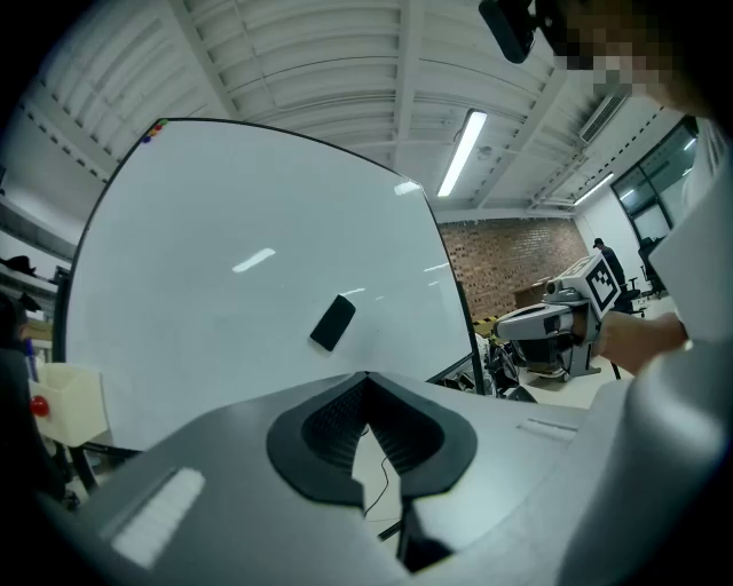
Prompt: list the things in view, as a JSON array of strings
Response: ["whiteboard", "black eraser", "colored magnets", "cream-colored holder", "ceiling lights", "brick wall", "black-and-white marker cube", "gripper", "people"]

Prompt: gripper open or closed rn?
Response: looks partly open, tips close together

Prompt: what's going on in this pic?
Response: A wrist or hand-held gripper camera faces a whiteboard with a dark eraser on it, in a room with a white ceiling, a brick wall and a person at the right holding a device with a marker cube.

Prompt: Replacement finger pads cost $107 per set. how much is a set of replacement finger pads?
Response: $107

Prompt: The eraser at (333,321) closer than 0.18 m to the lens? Yes or no?
Response: No

